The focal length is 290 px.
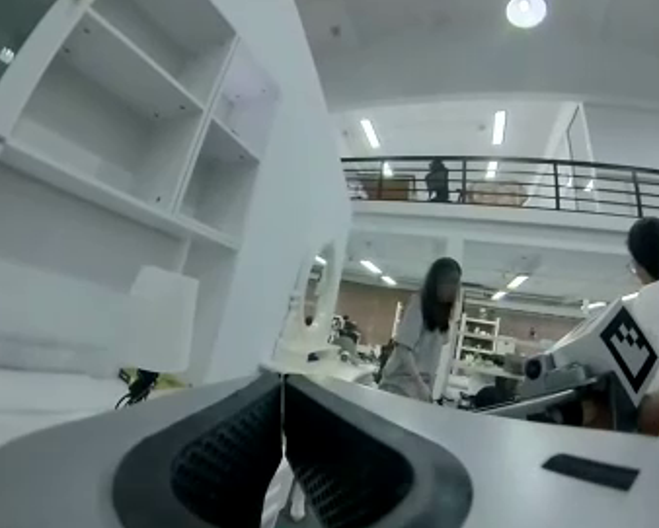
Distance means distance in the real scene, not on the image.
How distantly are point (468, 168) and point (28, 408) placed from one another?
5.32 m

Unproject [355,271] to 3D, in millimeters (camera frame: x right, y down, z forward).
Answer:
(527, 158, 5935)

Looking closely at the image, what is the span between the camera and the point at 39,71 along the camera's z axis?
29.6 cm

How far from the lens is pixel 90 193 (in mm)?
536

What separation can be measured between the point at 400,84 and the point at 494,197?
8.266 ft

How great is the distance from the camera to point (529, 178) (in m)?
4.10

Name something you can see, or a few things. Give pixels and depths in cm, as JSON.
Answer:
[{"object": "lamp", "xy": [162, 324], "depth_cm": 44.7}]

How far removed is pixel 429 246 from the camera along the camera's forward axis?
4.56m

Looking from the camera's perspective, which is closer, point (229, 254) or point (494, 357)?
point (229, 254)

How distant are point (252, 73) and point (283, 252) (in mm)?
967

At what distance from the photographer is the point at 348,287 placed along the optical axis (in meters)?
6.05

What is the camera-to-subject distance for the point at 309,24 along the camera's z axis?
4.14m

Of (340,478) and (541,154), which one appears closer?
(340,478)

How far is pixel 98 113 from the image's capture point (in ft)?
1.95

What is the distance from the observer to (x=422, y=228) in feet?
14.04

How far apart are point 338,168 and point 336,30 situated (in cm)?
383.7

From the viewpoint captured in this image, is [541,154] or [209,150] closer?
[209,150]

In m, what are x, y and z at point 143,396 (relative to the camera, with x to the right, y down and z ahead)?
(-0.331, 0.254, 0.458)
